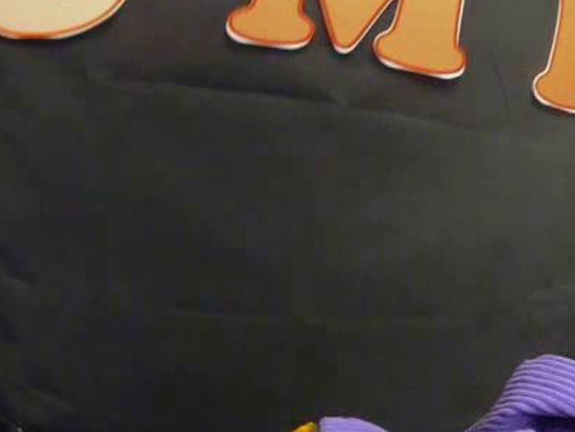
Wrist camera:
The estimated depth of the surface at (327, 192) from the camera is 643 mm.
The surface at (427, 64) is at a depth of 584 mm.
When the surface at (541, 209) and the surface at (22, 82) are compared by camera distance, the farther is the surface at (541, 209).
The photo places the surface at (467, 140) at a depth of 618 mm.
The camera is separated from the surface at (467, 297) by 701 mm.
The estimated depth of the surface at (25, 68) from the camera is 542 mm.
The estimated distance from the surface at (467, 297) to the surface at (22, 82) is 782 mm.
